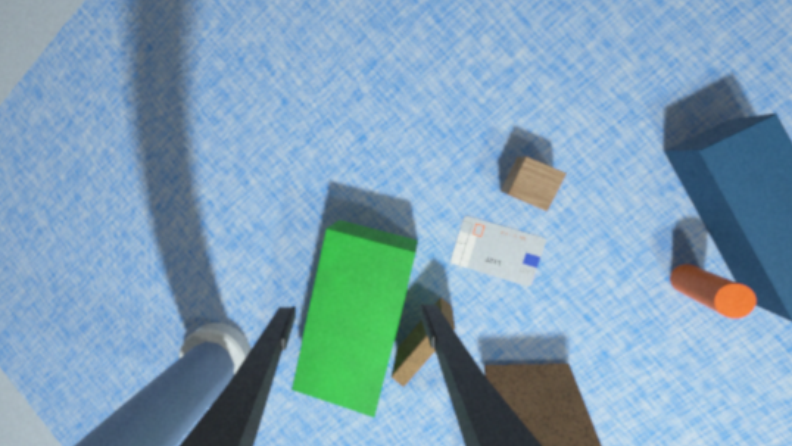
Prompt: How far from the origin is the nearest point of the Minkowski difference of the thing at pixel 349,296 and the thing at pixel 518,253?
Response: 39 mm

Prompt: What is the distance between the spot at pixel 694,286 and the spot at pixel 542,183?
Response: 162 mm

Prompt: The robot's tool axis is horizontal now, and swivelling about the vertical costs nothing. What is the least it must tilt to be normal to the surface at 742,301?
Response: 90°

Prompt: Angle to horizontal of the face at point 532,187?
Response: 0°

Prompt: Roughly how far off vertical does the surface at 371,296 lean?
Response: 90°

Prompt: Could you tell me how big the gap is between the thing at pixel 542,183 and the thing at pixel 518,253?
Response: 29 mm

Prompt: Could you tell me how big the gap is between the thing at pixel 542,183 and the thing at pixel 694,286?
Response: 143 mm

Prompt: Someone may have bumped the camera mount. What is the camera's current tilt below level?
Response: 79°

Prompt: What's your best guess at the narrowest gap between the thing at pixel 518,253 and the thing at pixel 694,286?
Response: 120 mm

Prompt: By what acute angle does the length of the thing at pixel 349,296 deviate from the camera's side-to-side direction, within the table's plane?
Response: 76°

